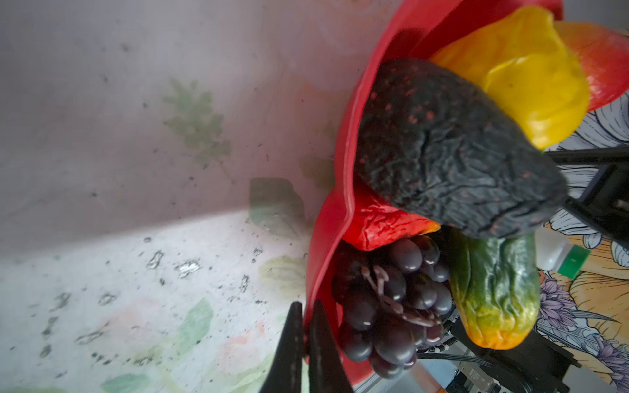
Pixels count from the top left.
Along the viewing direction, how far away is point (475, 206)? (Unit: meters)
approx. 0.071 m

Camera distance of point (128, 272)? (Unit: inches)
approx. 4.0 in

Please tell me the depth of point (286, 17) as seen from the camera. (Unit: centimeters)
approx. 9.9 cm

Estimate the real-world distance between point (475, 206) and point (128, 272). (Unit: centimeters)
approx. 14.2 cm

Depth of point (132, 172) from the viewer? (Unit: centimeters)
approx. 8.9 cm

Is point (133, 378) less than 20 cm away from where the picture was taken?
yep

